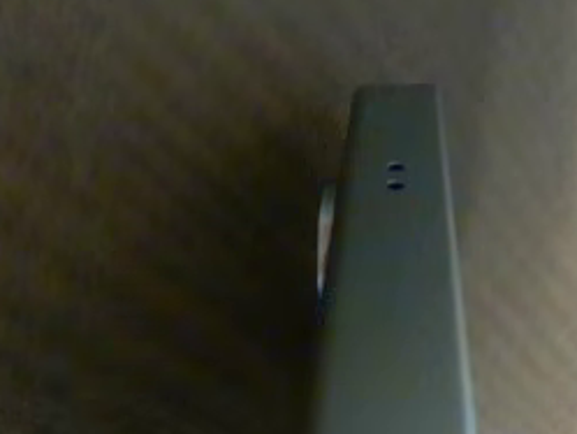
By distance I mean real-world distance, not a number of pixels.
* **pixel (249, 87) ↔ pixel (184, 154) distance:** 0.9 centimeters
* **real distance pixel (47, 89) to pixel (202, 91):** 1.3 centimeters
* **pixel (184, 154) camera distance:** 7.3 centimeters
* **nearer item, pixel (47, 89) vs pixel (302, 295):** Pixel (47, 89)
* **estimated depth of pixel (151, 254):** 7.6 centimeters
